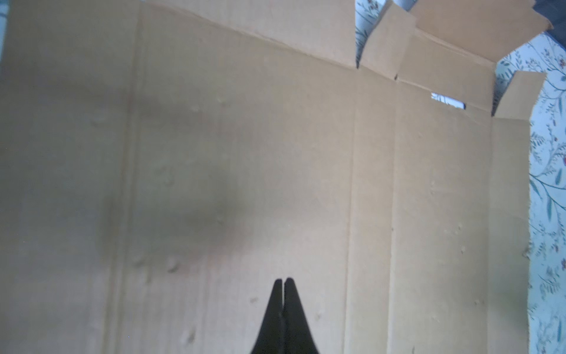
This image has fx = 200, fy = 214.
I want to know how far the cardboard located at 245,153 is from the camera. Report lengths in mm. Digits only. 142
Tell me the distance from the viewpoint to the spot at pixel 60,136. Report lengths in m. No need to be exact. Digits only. 0.11
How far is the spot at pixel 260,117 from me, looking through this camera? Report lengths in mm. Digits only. 147
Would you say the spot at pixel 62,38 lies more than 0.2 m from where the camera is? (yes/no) No.
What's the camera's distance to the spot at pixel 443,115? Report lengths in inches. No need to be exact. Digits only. 9
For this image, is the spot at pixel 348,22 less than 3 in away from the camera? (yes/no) No.
